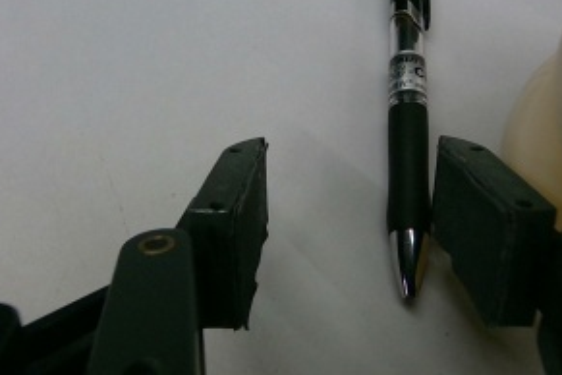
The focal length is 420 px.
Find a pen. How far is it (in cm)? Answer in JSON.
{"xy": [408, 192], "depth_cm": 11.1}
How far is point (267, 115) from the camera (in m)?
0.137
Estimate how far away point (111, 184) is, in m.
0.128
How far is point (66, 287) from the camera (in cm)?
11.4
